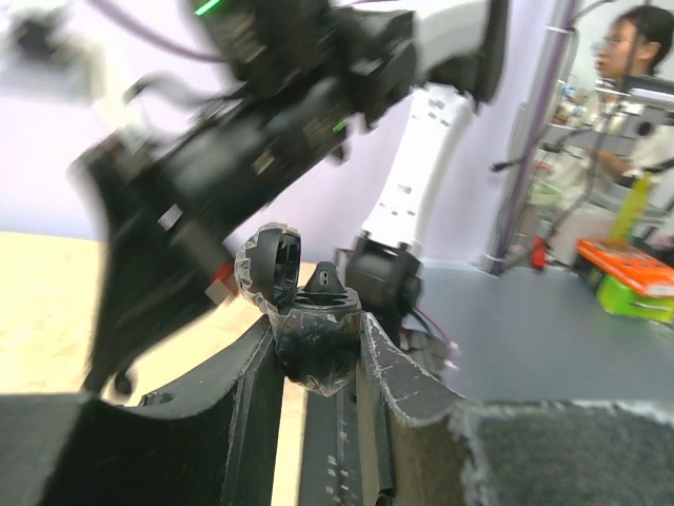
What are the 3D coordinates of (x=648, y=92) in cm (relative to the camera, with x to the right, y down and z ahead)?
(37.5, -20.2, 50.0)

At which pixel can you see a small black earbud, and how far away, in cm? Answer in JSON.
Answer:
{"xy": [325, 279], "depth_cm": 13.7}

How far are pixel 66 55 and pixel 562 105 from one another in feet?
2.31

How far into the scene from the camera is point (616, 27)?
1.17 metres

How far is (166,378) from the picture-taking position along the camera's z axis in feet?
1.49

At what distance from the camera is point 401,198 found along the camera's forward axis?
0.46 m

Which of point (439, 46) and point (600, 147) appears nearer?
point (439, 46)

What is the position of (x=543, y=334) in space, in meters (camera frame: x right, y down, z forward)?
(0.302, 0.118, 0.614)

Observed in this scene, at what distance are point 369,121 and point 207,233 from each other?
12.9cm

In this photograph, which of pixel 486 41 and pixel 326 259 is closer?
pixel 486 41

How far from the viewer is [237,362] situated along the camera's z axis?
95 mm

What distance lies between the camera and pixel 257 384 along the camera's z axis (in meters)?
0.09

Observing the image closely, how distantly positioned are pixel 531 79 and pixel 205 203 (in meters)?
0.65

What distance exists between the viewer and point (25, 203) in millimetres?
753

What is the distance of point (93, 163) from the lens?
7.33 inches

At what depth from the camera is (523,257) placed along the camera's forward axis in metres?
0.81

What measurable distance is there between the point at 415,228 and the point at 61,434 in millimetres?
430

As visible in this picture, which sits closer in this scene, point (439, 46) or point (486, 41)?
point (439, 46)
